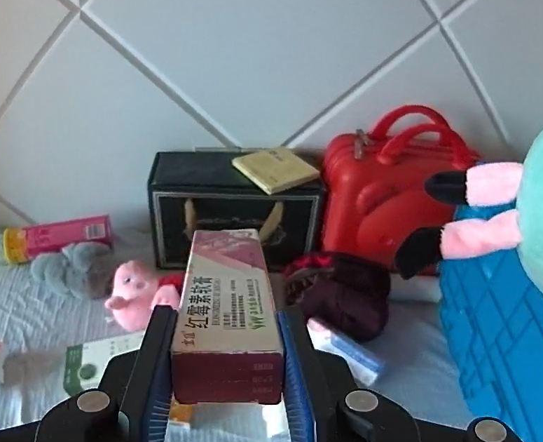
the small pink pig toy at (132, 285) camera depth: 626 millimetres
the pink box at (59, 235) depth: 718 millimetres
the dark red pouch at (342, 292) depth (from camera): 633 millimetres
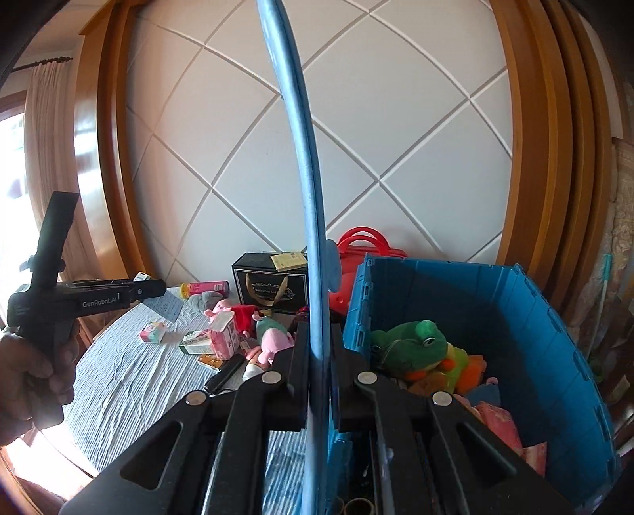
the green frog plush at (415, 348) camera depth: 349 millimetres
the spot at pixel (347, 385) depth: 77 millimetres
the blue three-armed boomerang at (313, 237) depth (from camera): 101 millimetres
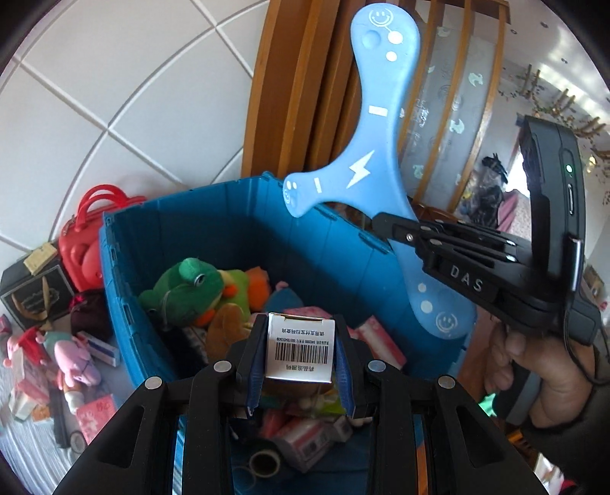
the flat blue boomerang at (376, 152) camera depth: 161 millimetres
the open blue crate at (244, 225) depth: 610 millimetres
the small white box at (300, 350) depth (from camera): 99 millimetres
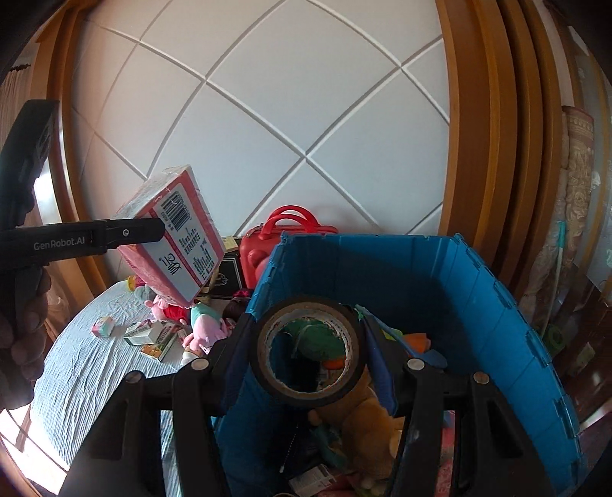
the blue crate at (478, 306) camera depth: 340 millimetres
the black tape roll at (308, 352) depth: 332 millimetres
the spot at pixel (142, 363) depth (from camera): 530 millimetres
